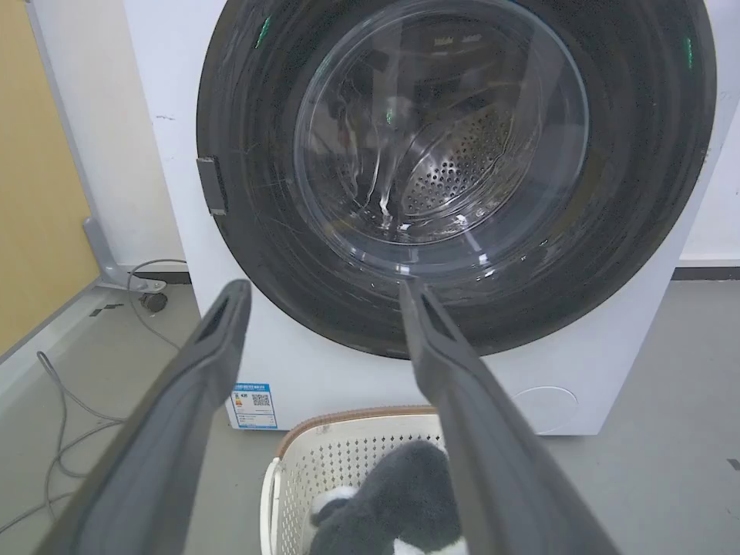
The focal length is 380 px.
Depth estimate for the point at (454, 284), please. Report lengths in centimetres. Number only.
48.5
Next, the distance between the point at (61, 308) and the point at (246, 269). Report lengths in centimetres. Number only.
76.3
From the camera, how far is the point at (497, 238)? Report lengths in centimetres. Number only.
48.4
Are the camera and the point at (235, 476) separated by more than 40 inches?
no
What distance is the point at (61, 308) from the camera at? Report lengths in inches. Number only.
34.0
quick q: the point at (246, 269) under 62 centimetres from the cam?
yes
